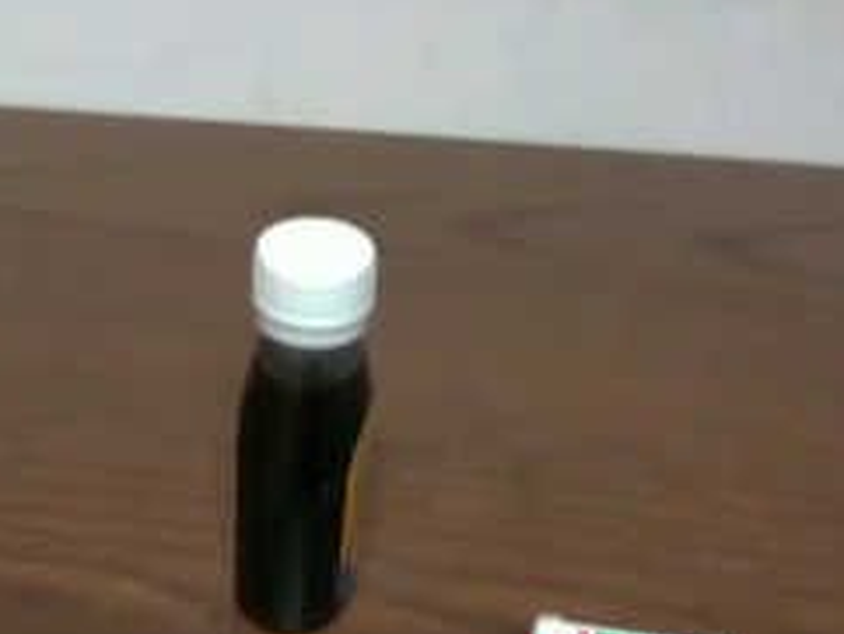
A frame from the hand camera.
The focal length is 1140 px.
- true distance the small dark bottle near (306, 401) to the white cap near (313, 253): 3.7 cm
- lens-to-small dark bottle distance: 28.1 cm
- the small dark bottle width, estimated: 3.2 cm
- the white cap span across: 2.8 cm
